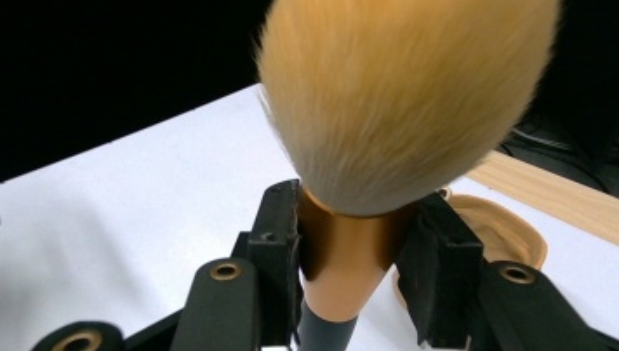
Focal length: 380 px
[request] Which is nearer to the camera, would you say: point [270, 298] or point [26, 315]?
[reply] point [270, 298]
[request] Point [226, 115] further away than point [494, 157]? Yes or no?
[reply] yes
[request] I'd like the distance from the camera to point [393, 322].
[reply] 0.27 m
[request] Quick one: point [565, 171] or point [308, 287], which is farther out from the camera?
[reply] point [565, 171]
[request] Report the point-to-point distance between point [308, 287] and point [26, 315].
[reply] 0.31 m
